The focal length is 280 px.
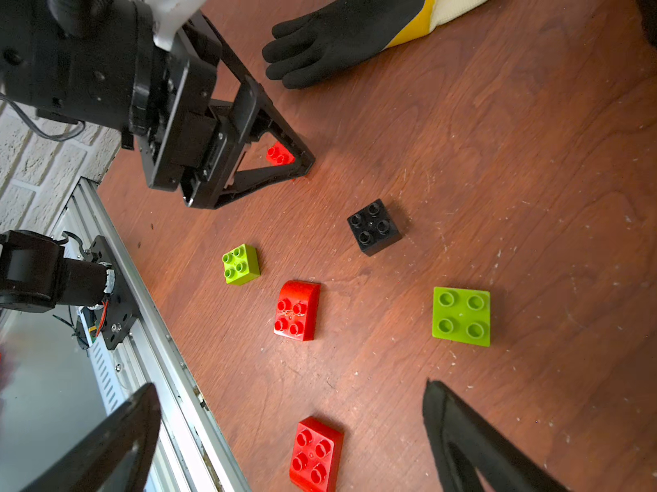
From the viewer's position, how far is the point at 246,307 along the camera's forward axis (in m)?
0.282

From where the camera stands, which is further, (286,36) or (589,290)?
(286,36)

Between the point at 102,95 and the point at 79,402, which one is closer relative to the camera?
the point at 102,95

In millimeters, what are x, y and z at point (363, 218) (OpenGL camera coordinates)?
(26, 21, -229)

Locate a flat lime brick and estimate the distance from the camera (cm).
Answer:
[462, 315], 18.8 cm

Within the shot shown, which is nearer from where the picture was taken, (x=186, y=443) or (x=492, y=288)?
(x=492, y=288)

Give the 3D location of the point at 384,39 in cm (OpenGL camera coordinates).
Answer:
(5.0, 18.0, -26.4)

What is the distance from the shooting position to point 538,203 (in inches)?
7.96

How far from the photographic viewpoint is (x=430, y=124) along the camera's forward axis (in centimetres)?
24.3

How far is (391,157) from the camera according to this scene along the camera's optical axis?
0.251 m

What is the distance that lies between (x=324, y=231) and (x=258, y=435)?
18.4 centimetres

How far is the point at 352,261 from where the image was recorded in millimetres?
246

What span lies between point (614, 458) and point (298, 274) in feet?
0.716

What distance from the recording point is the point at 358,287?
23.9 cm

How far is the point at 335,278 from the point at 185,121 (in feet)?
0.539

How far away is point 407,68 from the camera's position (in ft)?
0.857

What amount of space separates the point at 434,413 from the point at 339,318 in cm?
14.8

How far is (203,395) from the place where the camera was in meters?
0.283
